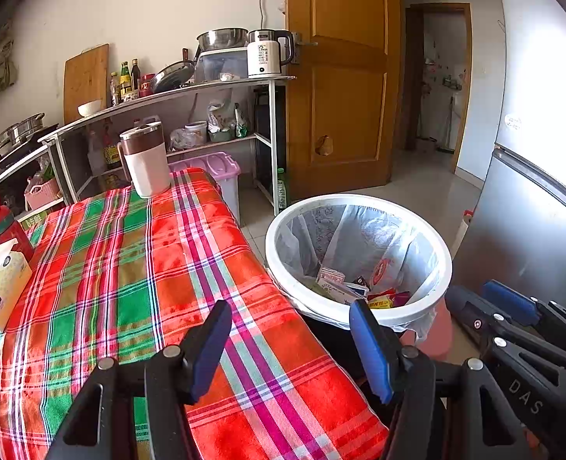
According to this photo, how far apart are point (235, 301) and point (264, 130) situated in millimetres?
1180

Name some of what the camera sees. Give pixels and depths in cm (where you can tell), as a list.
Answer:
- metal shelf rack (273, 117): 99.0 cm
- red bottle (9, 227)
- white tumbler (147, 159): 37.2 cm
- tissue pack (1, 285)
- table (110, 269): 24.9 cm

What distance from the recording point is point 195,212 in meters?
0.355

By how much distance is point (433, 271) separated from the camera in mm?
259

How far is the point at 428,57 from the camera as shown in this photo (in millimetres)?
2089

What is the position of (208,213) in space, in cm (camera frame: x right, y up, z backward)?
(-11.1, 2.5, -34.7)

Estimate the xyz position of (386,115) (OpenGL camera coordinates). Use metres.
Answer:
(0.660, 0.744, -1.312)

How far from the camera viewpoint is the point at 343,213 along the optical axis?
0.390 m

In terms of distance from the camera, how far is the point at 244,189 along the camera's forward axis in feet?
5.084

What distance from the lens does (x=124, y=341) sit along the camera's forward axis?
17.2cm

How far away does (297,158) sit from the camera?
4.236 feet

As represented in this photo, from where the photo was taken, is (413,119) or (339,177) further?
(413,119)

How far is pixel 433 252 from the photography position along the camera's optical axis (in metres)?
0.281

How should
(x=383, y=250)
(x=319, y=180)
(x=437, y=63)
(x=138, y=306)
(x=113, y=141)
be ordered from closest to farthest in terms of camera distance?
1. (x=138, y=306)
2. (x=383, y=250)
3. (x=113, y=141)
4. (x=319, y=180)
5. (x=437, y=63)

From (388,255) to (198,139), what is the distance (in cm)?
112.6

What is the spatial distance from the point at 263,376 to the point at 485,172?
257.2 cm

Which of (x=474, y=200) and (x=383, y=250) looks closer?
(x=383, y=250)

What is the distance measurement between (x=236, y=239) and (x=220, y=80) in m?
0.970
